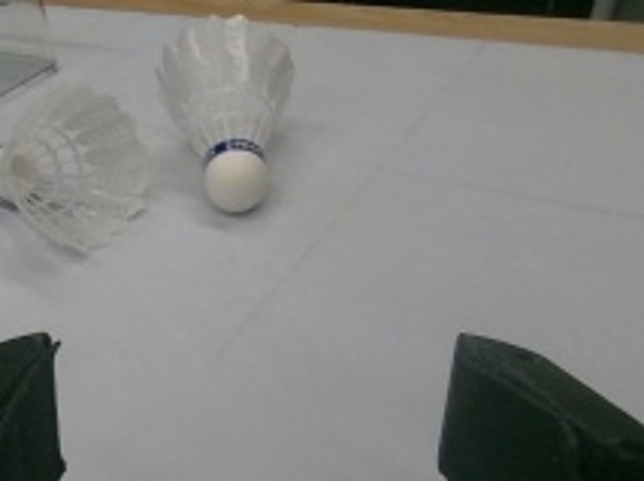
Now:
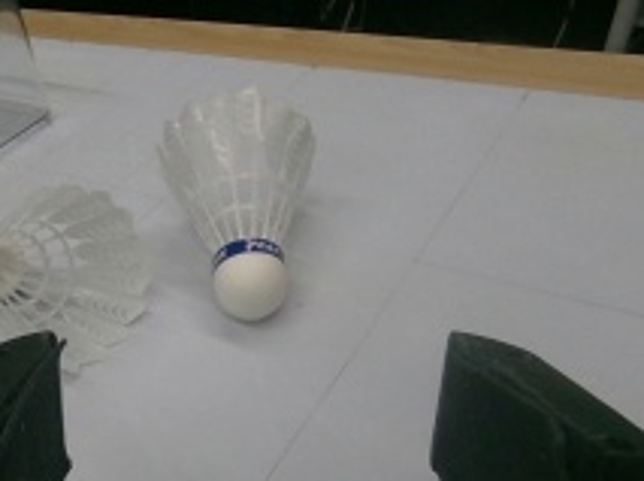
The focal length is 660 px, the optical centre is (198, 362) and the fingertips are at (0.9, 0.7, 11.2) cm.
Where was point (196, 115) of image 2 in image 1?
[190, 39]
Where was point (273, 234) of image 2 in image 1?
[256, 138]
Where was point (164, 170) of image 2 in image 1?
[163, 93]
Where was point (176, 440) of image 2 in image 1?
[171, 298]
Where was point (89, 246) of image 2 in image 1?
[96, 152]
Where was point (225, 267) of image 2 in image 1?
[214, 165]
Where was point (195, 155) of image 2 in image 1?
[189, 73]
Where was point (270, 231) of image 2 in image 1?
[253, 135]
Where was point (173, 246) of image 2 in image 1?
[170, 161]
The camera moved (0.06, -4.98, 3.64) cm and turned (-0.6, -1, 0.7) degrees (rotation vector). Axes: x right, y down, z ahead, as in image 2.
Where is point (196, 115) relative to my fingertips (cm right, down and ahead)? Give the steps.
In image 1: (190, 39)
Lens distortion: small
With the camera's turn undone = (190, 39) rotated by (0.6, 1, -0.7) degrees = (197, 30)
Parallax in y = 30 - 115 = -85 px
Pixels from centre = 30 - 362 = -332 px
Depth = (focal length * move down - pixels from centre * move ahead) / parallax = (660 * (-4.98) - (-332) * 3.64) / (-85) = (-3286.8 - (-1208.48)) / (-85) = -2078.32 / (-85) = 24.5 cm
Right of the camera = (x - centre x) * depth / focal length = (196 - 198) * 24.5 / 660 = -0.1 cm
Down from the camera = (y - centre y) * depth / focal length = (115 - 362) * 24.5 / 660 = -9.2 cm
From the fingertips = (right, down, depth) - fingertips = (-0.1, -9.2, 24.5) - (0.9, 0.7, 11.2) = (-1.0, -9.9, 13.3) cm
Would the fingertips close on that exact spot? no
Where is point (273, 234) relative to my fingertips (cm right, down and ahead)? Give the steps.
In image 1: (256, 138)
Lens distortion: small
With the camera's turn undone = (256, 138) rotated by (0.6, 1, -0.7) degrees = (265, 129)
Parallax in y = 129 - 234 = -105 px
Pixels from centre = 129 - 362 = -233 px
Depth = (focal length * move down - pixels from centre * move ahead) / parallax = (660 * (-4.98) - (-233) * 3.64) / (-105) = (-3286.8 - (-848.12)) / (-105) = -2438.68 / (-105) = 23.2 cm
Right of the camera = (x - centre x) * depth / focal length = (273 - 198) * 23.2 / 660 = 2.6 cm
Down from the camera = (y - centre y) * depth / focal length = (234 - 362) * 23.2 / 660 = -4.5 cm
From the fingertips = (right, down, depth) - fingertips = (2.6, -4.5, 23.2) - (0.9, 0.7, 11.2) = (1.7, -5.2, 12.0) cm
Would the fingertips close on that exact spot? no
